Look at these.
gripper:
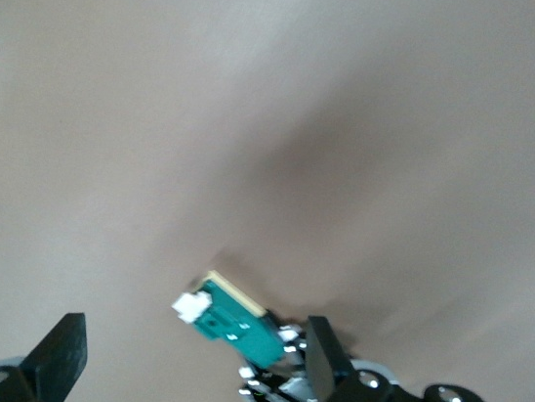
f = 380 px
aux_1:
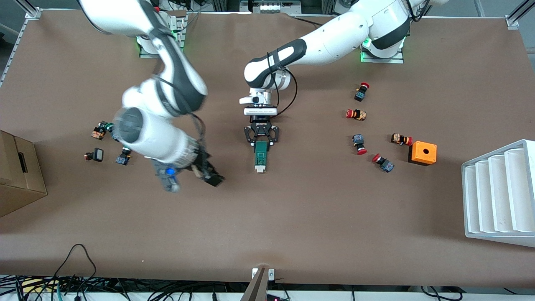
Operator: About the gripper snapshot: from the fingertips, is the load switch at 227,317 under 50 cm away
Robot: yes
